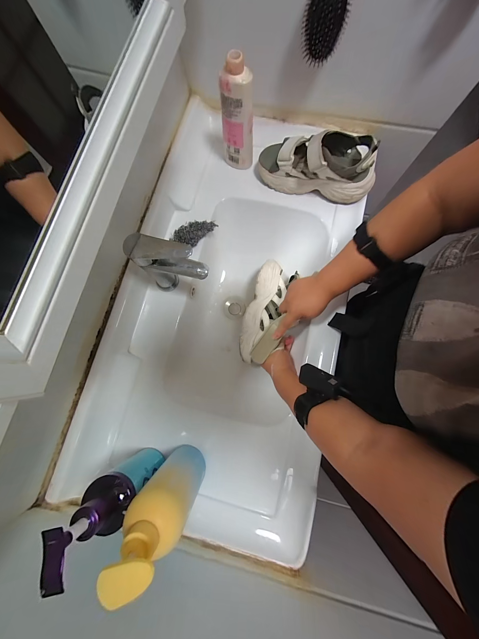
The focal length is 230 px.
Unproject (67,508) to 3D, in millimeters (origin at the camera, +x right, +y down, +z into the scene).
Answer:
(-305, 335, 403)

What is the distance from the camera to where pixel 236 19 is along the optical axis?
578mm

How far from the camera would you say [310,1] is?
0.354 meters

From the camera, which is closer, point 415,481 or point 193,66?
point 415,481

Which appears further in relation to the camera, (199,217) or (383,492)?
(199,217)

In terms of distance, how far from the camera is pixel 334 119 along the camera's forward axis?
0.536 meters

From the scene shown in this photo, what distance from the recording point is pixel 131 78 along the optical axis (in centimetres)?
20.3

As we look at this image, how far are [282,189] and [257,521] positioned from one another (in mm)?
696

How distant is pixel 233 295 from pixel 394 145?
548 mm

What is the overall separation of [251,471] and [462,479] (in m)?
0.373

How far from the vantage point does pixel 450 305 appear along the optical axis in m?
0.211

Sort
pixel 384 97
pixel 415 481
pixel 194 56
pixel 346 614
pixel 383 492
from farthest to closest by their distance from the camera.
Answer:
pixel 384 97, pixel 194 56, pixel 346 614, pixel 383 492, pixel 415 481

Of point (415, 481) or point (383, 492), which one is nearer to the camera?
point (415, 481)

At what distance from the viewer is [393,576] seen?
444 millimetres

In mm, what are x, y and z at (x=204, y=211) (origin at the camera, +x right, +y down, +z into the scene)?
(-85, -268, 563)

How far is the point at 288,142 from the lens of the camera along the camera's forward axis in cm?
49.8

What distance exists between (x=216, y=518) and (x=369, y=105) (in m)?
0.898

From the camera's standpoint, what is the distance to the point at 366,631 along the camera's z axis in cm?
32.7

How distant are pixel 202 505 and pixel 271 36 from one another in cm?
118.0

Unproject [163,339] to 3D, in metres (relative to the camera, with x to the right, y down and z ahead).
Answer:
(-0.175, 0.046, 0.522)

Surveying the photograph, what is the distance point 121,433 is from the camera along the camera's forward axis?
44.3 centimetres

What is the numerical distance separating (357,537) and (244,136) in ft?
3.079

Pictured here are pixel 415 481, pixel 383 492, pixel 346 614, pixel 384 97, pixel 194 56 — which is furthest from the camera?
pixel 384 97
